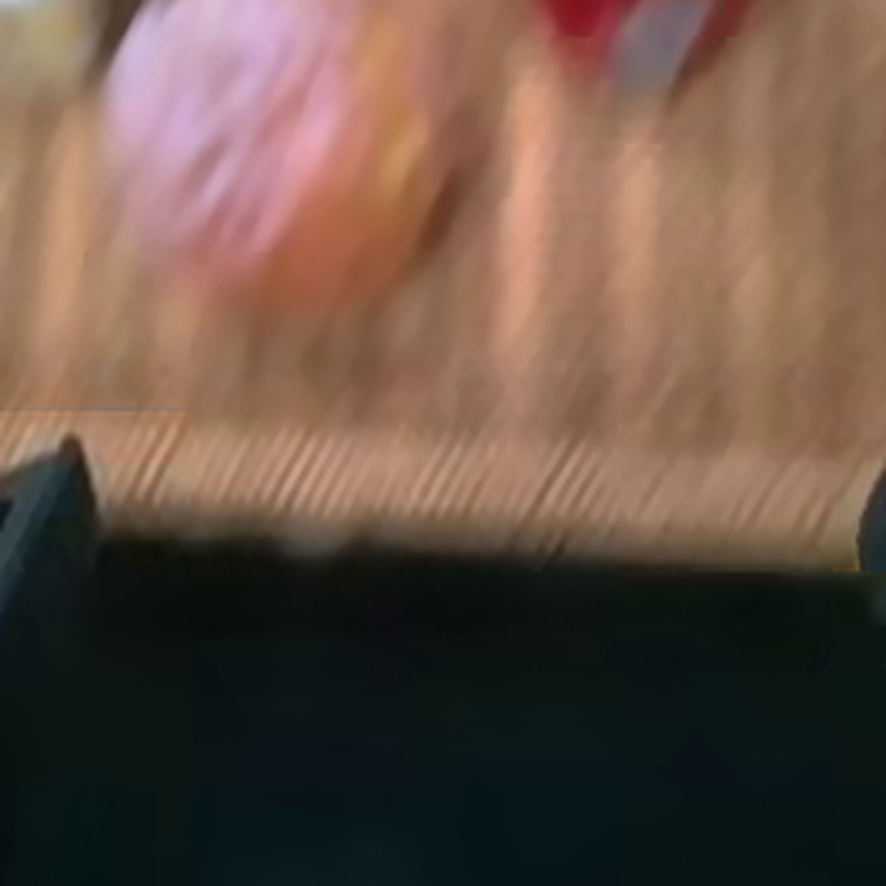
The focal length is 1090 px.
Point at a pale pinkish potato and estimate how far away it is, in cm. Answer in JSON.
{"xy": [275, 112], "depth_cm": 21.5}
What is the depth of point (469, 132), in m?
0.277
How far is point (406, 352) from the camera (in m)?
0.271
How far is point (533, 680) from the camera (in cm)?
26.1
